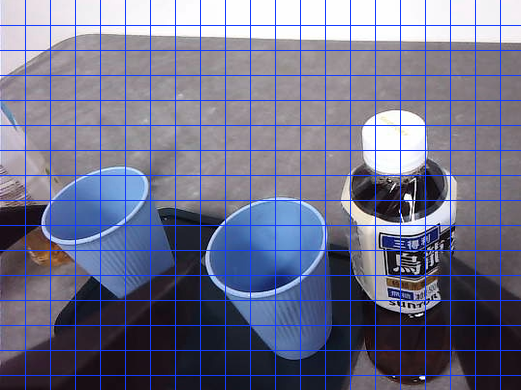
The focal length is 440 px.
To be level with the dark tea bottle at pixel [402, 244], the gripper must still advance 8.1 centimetres.
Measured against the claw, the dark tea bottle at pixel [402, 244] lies right.
